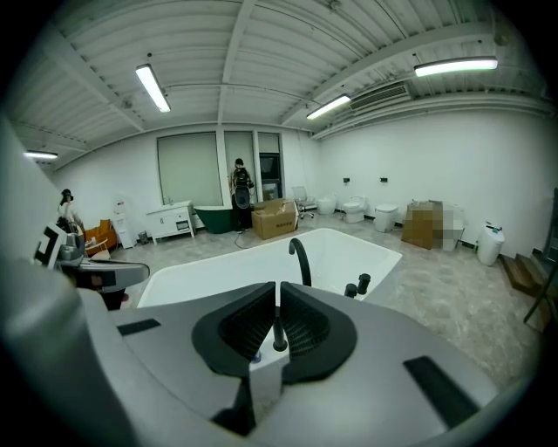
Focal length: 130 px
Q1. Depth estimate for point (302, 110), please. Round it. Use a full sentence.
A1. Point (302, 110) lies at roughly 2.5 m from the camera.

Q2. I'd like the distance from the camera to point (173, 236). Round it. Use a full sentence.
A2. Point (173, 236) sits 2.8 m from the camera.

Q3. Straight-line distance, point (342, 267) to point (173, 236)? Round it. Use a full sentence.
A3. Measured point to point, point (342, 267) and point (173, 236) are 3.7 m apart.

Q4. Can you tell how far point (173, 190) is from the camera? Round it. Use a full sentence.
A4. From the viewpoint of this photo, point (173, 190) is 2.8 m away.

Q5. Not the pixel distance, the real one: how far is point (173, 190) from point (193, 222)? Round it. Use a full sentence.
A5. The real-world distance between point (173, 190) and point (193, 222) is approximately 1.0 m.

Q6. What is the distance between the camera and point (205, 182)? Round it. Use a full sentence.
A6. Along the camera's viewing axis, point (205, 182) is 3.1 m out.

